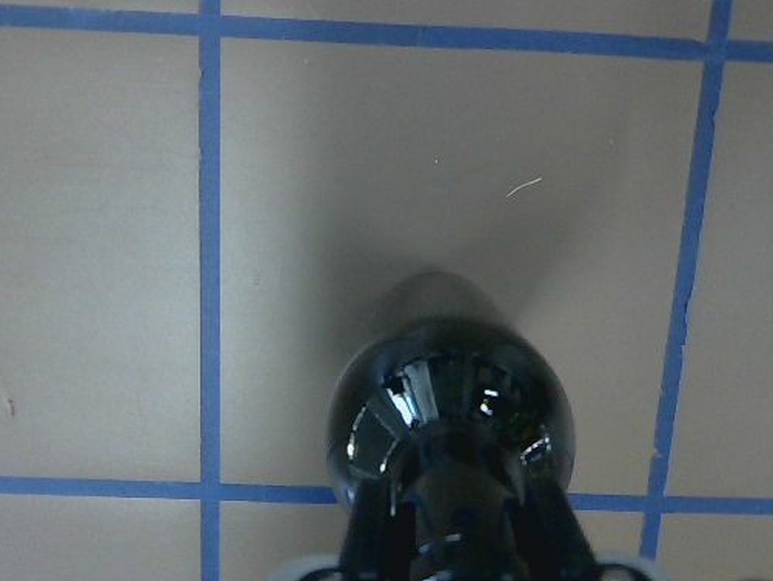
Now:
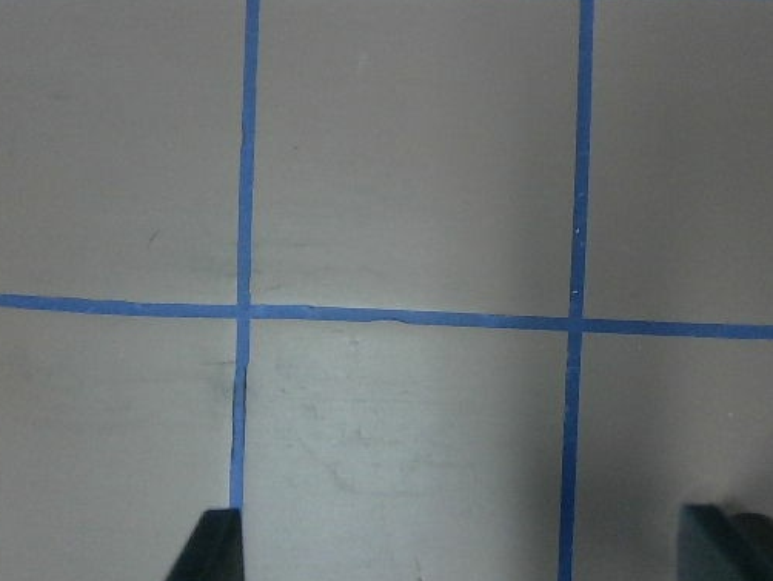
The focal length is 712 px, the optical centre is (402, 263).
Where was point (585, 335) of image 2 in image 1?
[225, 41]
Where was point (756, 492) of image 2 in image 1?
[470, 269]
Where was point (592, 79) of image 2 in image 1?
out of view
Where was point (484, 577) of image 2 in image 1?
[101, 391]
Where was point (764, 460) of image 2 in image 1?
[481, 225]
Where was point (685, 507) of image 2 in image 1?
[374, 292]
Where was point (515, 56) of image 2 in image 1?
out of view
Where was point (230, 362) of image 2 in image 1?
out of view
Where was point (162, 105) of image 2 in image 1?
out of view
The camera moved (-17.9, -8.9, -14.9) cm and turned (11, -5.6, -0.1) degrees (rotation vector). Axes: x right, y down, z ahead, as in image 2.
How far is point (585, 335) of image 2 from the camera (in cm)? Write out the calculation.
Match in image 1: (225, 41)
Lens distortion: small
With the camera's turn undone = (225, 41) rotated by (-11, 5.6, 0.1) degrees = (303, 187)
Shift in x = 303 - 585 = -282 px
Pixels from centre = 303 - 402 = -99 px
Depth = (focal length · move right - pixels from centre · move ahead) / shift = (712 · (-17.9) - (-99) · (-14.9)) / (-282) = (-12744.8 - 1475.1) / (-282) = -14219.9 / (-282) = 50.4 cm
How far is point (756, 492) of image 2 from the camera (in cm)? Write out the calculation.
Match in image 1: (470, 269)
Lens distortion: small
With the camera's turn undone = (470, 269) rotated by (-11, 5.6, 0.1) degrees = (543, 409)
Shift in x = 543 - 756 = -213 px
Pixels from centre = 543 - 402 = 141 px
Depth = (focal length · move right - pixels from centre · move ahead) / shift = (712 · (-17.9) - 141 · (-14.9)) / (-213) = (-12744.8 - (-2100.9)) / (-213) = -10643.9 / (-213) = 50.0 cm
